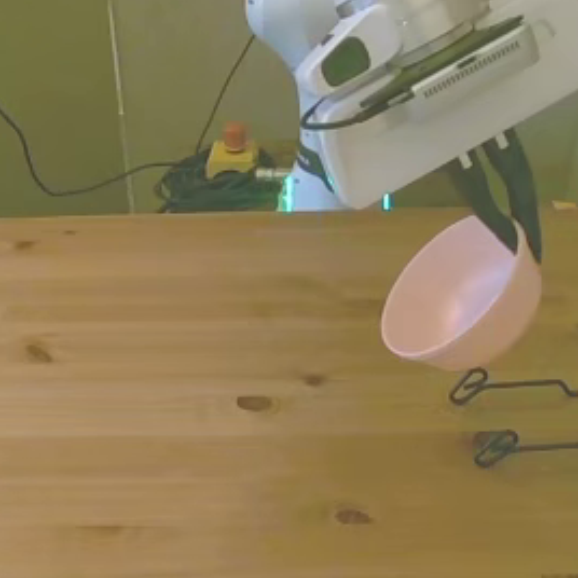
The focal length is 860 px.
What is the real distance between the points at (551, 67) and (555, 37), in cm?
1.9
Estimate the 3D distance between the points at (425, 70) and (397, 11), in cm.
4.4
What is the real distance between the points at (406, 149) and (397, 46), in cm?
7.1
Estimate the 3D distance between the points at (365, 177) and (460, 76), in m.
0.089
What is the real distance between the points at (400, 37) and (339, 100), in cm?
5.3
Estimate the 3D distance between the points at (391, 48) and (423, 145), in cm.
7.2
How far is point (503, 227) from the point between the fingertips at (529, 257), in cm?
3.6
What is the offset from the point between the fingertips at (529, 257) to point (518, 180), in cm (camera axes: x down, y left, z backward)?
-5.2, 1.7, 2.6
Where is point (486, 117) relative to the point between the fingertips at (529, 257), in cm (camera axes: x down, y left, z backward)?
-9.1, 4.5, 4.5
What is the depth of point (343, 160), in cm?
56.8
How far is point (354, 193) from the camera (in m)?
0.575
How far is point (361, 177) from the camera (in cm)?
57.3
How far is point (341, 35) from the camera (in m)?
0.546
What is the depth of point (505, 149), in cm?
57.6
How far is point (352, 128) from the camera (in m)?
0.567
